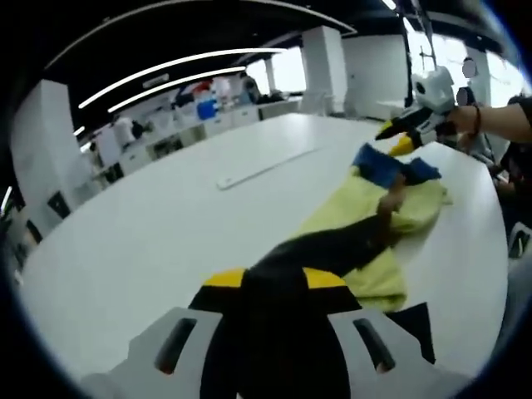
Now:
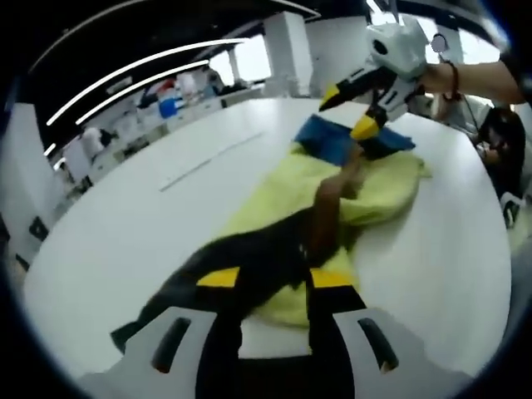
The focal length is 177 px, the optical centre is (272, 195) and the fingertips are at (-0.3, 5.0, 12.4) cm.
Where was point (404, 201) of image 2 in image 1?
[430, 219]
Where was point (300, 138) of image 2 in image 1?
[358, 163]
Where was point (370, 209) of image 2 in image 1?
[407, 221]
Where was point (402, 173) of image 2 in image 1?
[430, 198]
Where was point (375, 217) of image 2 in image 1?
[409, 228]
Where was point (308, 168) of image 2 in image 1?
[366, 188]
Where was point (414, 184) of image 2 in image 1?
[437, 207]
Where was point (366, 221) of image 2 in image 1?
[403, 230]
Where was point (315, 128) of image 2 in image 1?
[369, 155]
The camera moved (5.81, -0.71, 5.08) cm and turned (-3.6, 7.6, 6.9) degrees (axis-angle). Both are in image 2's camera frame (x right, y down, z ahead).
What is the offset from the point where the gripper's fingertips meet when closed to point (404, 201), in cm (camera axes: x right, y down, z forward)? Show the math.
Match in image 1: (430, 219)
Lens distortion: too large to triangulate
Estimated depth ≈ 15.8 cm
Right of the camera ≈ 14.8 cm
Down from the camera ≈ 0.6 cm
From the fingertips = (right, down, depth) - fingertips = (14.8, 0.6, 15.8) - (-0.3, 5.0, 12.4) = (15.1, -4.4, 3.4) cm
Between the fingers? no
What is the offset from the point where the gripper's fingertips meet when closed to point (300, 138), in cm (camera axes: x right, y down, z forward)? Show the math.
Match in image 1: (358, 163)
Lens distortion: too large to triangulate
Estimated depth ≈ 22.2 cm
Right of the camera ≈ 3.7 cm
Down from the camera ≈ -7.5 cm
From the fingertips = (right, down, depth) - fingertips = (3.7, -7.5, 22.2) - (-0.3, 5.0, 12.4) = (4.0, -12.5, 9.8) cm
Between the fingers? no
